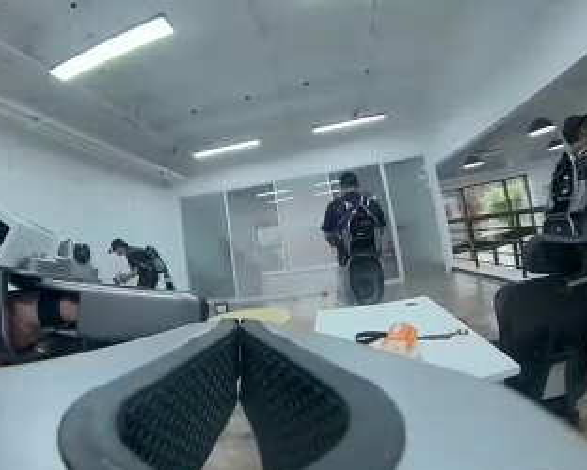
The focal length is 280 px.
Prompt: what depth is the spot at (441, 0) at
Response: ~2.62 meters

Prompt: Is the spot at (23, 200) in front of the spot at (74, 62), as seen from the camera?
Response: no

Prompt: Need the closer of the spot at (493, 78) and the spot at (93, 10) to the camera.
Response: the spot at (93, 10)

